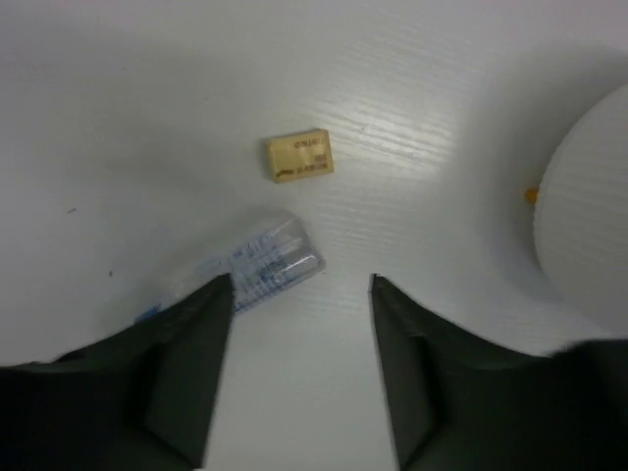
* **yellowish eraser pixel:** [299, 157]
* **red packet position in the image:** not visible
